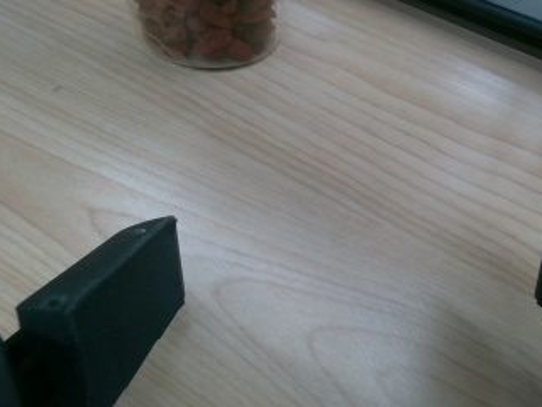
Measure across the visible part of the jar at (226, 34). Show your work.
Real size ≈ 5.6 cm
Edges: (141, 34), (276, 34)
Size in pixels = 276 − 141 = 135 px
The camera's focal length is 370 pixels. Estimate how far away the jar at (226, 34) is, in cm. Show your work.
Depth = focal length × real size ÷ size in pixels = 370 × 5.6 ÷ 135 = 15.3 cm
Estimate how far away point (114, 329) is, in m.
0.062
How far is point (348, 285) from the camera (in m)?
0.112
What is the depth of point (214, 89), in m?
0.150
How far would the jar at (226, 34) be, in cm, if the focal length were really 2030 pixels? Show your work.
Depth = focal length × real size ÷ size in pixels = 2030 × 5.6 ÷ 135 = 84.2 cm
